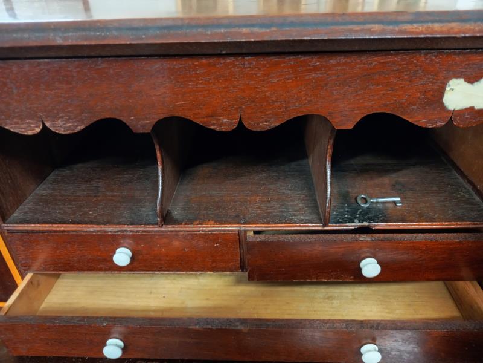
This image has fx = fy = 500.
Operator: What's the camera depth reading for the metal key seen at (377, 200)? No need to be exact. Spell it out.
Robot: Twenty-three inches
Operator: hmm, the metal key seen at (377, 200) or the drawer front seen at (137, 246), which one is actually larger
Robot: The drawer front
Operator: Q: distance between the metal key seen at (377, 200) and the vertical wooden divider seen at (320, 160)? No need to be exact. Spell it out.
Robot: Three inches
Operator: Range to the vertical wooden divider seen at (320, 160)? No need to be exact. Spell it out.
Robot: Twenty-two inches
